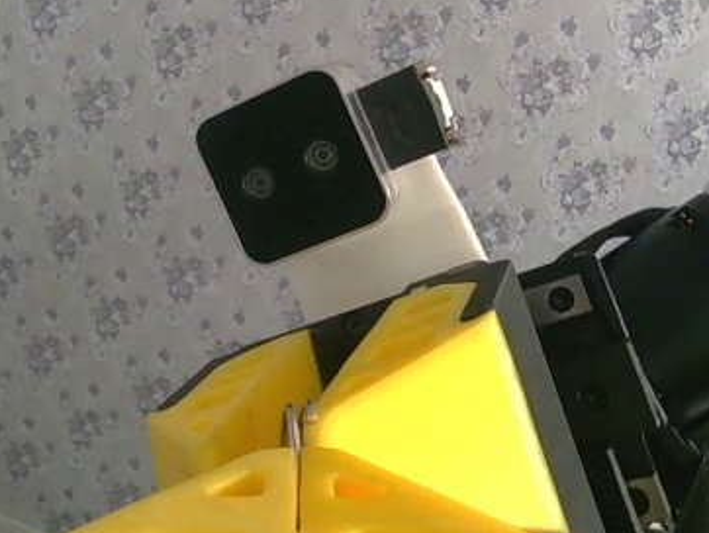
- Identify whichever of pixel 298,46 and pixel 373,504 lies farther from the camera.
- Pixel 298,46.
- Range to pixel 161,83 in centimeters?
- About 62.7 centimetres.
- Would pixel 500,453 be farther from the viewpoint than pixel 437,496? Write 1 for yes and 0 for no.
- 1
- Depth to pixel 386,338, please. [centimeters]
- About 13.6 centimetres.
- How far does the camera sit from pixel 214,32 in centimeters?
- About 60.7 centimetres.
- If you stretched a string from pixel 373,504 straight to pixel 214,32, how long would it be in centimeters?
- About 58.1 centimetres.
